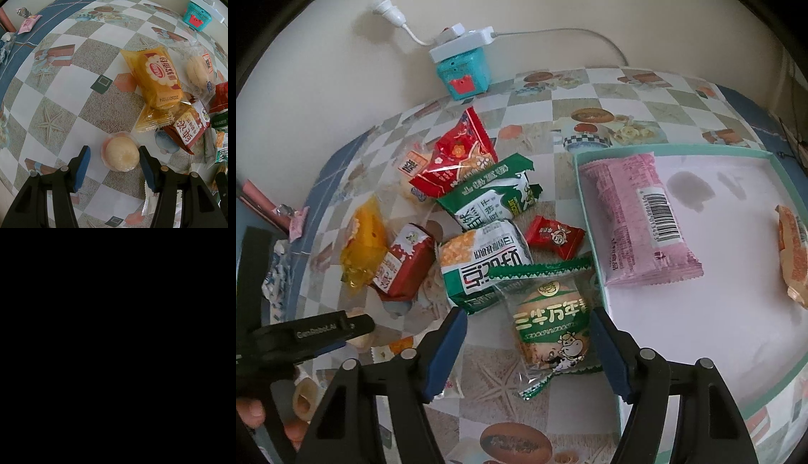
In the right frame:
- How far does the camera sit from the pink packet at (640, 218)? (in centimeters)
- Around 11.9 cm
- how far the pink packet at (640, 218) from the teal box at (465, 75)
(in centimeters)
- Around 36.7 cm
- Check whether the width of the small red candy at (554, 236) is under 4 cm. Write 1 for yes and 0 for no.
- 1
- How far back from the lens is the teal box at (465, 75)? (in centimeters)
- Around 27.7 cm
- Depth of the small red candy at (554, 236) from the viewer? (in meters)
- Around 0.154 m
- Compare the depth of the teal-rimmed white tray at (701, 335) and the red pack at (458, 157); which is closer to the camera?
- The teal-rimmed white tray
